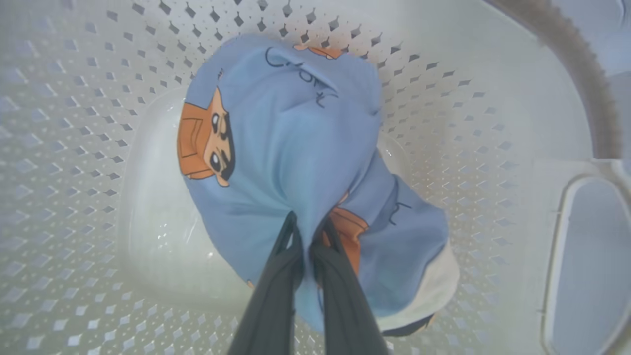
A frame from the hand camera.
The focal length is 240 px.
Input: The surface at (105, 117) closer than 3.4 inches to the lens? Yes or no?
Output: no
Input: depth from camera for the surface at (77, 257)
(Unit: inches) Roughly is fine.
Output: 6 inches
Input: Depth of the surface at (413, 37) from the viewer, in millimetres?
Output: 132 millimetres
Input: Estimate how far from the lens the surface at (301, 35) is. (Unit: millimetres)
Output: 143 millimetres
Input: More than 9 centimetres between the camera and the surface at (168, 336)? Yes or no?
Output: yes
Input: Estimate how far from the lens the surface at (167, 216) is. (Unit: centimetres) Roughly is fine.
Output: 21 centimetres
